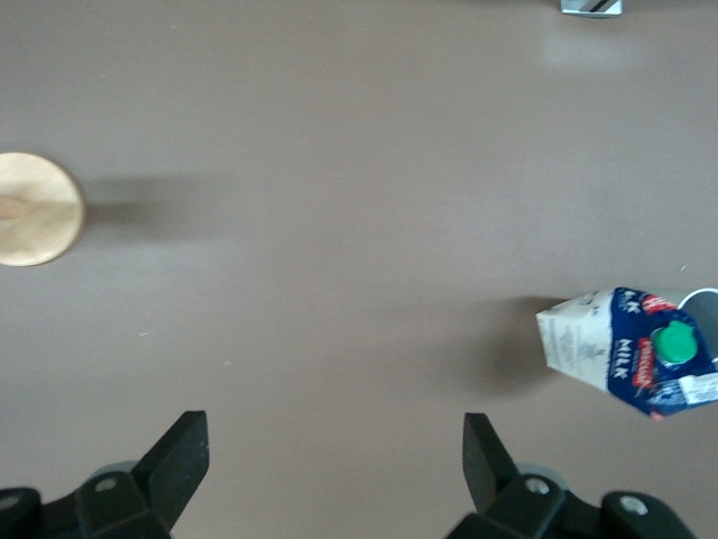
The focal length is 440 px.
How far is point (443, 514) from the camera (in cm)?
54.6
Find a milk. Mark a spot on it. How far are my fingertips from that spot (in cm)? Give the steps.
Where the fingertips would meet: at (335, 438), depth ≈ 16.4 cm
Milk: at (622, 350), depth ≈ 42.0 cm
Forward = object depth - fingertip depth = 42.0 - 16.4 = 25.6 cm
Right of the fingertips ≈ 26.3 cm
Down from the fingertips ≈ 1.2 cm
Total distance = sqrt(forward^2 + right^2 + down^2) = sqrt(25.6^2 + 26.3^2 + 1.2^2) = 36.7 cm
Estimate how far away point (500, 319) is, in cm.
55.0
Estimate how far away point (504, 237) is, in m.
0.549
